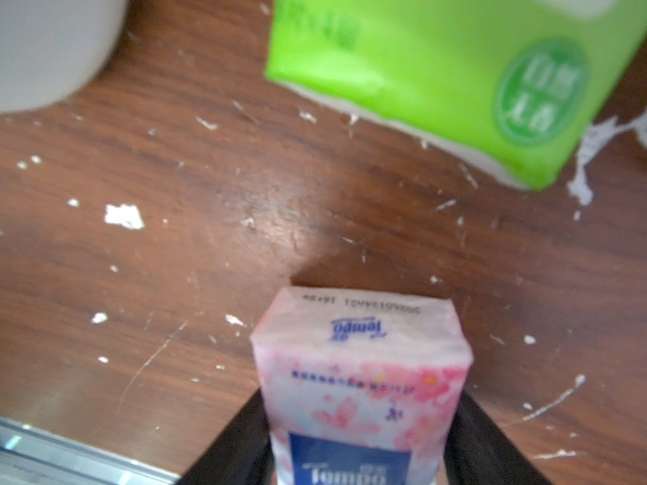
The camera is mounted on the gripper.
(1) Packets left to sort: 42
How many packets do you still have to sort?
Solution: There are 42 packets left to sort.
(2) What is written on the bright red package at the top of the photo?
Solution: That package is green, not red.
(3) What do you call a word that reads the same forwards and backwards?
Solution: A palindrome.
(4) Along the viewing direction, how far away is pixel [297, 221] in millimeters?
Solution: 82
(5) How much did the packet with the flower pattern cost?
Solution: I can't tell its price from the photo.
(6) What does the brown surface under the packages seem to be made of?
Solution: Wood, or a wood-look laminate.
